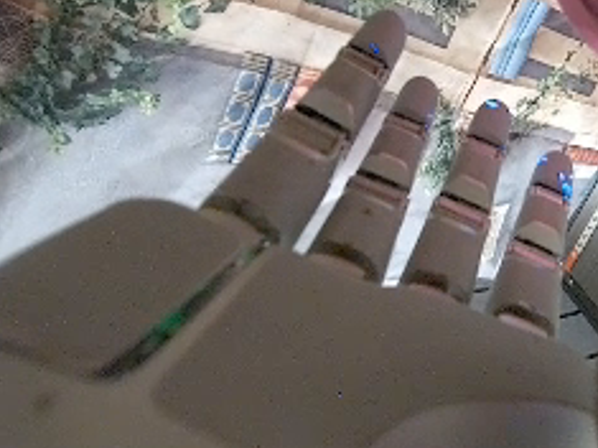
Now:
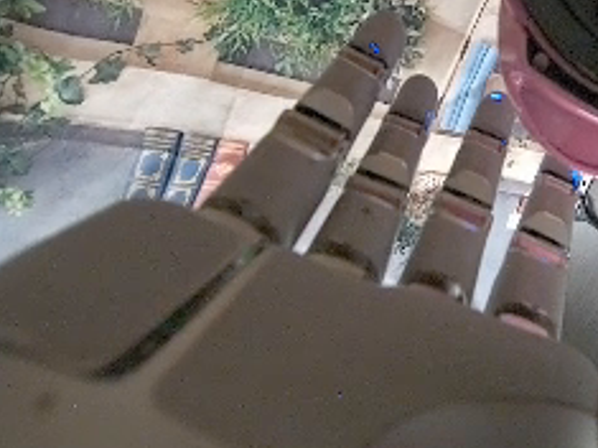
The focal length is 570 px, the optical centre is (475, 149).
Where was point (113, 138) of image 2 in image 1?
[219, 58]
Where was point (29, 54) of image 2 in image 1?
out of view
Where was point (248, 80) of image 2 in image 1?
[325, 18]
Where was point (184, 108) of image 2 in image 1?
[274, 38]
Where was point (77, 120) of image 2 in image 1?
[194, 42]
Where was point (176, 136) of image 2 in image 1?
[267, 60]
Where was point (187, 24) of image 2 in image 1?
out of view
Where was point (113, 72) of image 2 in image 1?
[222, 5]
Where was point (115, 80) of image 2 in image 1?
[224, 11]
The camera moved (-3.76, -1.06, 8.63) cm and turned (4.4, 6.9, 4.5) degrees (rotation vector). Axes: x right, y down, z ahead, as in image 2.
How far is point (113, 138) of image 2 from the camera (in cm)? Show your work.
Match in image 1: (219, 58)
Lens distortion: small, but non-square pixels can throw off triangulation
Estimated depth ~ 49.4 cm
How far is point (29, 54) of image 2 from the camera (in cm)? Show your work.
Match in image 1: out of view, so can't triangulate
Estimated depth ~ 41.7 cm
